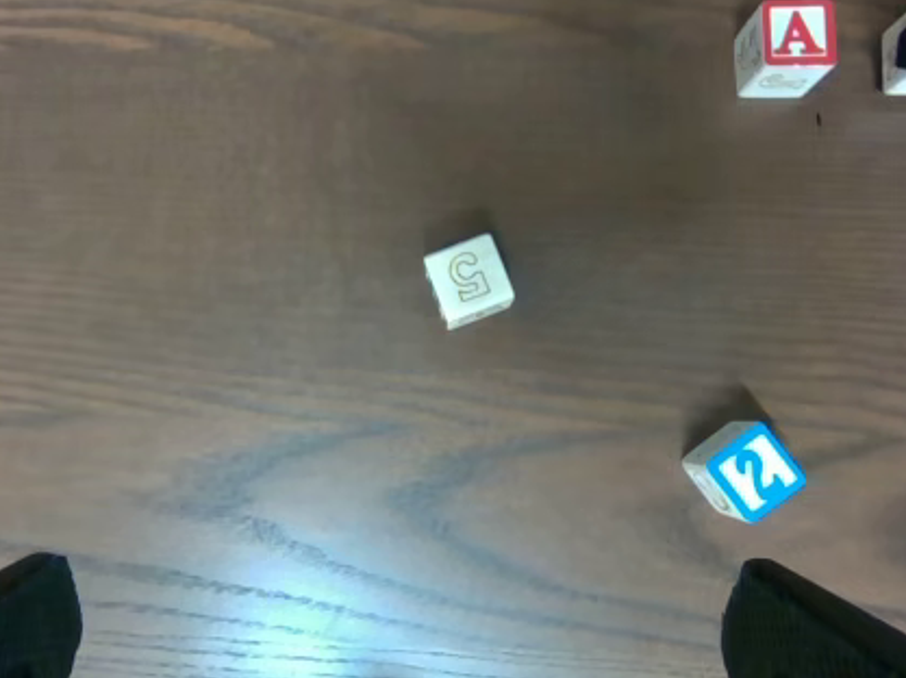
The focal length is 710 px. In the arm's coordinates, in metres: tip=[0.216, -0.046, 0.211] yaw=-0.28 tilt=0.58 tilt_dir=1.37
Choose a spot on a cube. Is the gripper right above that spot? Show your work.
Cube: at (744, 470)
Where the gripper would land: (417, 481)
Error right in the image: about 0.130 m
Error up in the image: about 0.008 m
Image right, in the arm's axes = (cos(yaw), sin(yaw)) = (cos(-0.28), sin(-0.28)) = (0.961, -0.276)
Image up, in the arm's axes = (-sin(yaw), cos(yaw)) = (0.276, 0.961)
Move = error right * image right + error up * image up = 0.130 * (0.961, -0.276) + 0.008 * (0.276, 0.961) = (0.127, -0.028) m
Goal = tip + move = (0.216, -0.046) + (0.127, -0.028) = (0.343, -0.074) m
Length of the move = sqrt(0.127^2 + (-0.028)^2) = 0.130 m
Lined up (within 0.02 m)? 0.130 >= 0.02, so no
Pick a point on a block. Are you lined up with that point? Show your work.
Block: at (787, 38)
Where the gripper would land: (417, 481)
Error right in the image: about 0.156 m
Error up in the image: about 0.187 m
Image right, in the arm's axes = (cos(yaw), sin(yaw)) = (cos(-0.28), sin(-0.28)) = (0.961, -0.276)
Image up, in the arm's axes = (-sin(yaw), cos(yaw)) = (0.276, 0.961)
Move = error right * image right + error up * image up = 0.156 * (0.961, -0.276) + 0.187 * (0.276, 0.961) = (0.202, 0.137) m
Goal = tip + move = (0.216, -0.046) + (0.202, 0.137) = (0.418, 0.091) m
Length of the move = sqrt(0.202^2 + 0.137^2) = 0.244 m
Lined up (within 0.02 m)? 0.244 >= 0.02, so no
